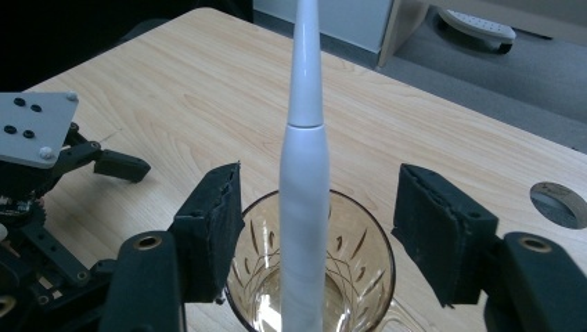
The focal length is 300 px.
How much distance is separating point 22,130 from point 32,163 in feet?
0.064

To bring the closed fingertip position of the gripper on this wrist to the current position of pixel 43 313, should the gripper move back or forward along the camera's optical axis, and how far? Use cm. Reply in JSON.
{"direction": "forward", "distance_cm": 3.8}

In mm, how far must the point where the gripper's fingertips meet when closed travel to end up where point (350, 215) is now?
56

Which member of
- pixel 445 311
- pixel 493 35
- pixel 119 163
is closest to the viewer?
pixel 445 311

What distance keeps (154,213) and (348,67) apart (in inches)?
11.68

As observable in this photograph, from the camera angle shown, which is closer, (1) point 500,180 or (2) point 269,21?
(1) point 500,180

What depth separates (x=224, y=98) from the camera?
1.168 ft

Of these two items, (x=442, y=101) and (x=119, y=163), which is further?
(x=442, y=101)

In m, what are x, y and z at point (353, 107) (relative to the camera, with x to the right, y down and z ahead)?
(0.071, -0.068, 0.351)

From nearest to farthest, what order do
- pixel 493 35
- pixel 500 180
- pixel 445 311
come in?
1. pixel 445 311
2. pixel 500 180
3. pixel 493 35

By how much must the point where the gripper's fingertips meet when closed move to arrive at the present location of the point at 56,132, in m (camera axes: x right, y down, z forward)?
(-0.140, -0.025, 0.053)

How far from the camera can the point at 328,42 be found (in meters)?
1.472

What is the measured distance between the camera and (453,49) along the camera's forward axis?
1516mm

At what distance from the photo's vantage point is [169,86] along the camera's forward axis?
370mm

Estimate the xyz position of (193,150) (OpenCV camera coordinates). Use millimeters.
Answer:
(-101, -16, 306)

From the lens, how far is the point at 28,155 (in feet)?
0.488

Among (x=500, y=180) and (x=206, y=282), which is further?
(x=500, y=180)

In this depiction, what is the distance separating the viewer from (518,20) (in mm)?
1012

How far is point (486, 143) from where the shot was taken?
1.049 ft

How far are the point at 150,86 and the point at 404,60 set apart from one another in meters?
1.359

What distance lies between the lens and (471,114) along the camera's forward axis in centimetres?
34.8

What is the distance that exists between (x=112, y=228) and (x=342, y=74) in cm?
31.1

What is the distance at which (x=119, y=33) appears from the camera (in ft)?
4.059

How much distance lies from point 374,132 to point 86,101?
33.4 centimetres

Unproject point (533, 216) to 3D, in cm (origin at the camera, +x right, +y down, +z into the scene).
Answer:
(21.4, 4.5, 26.5)

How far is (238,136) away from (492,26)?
1644 millimetres

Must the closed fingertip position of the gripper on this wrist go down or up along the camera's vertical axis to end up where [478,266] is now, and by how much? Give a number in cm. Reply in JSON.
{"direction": "down", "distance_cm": 1.7}
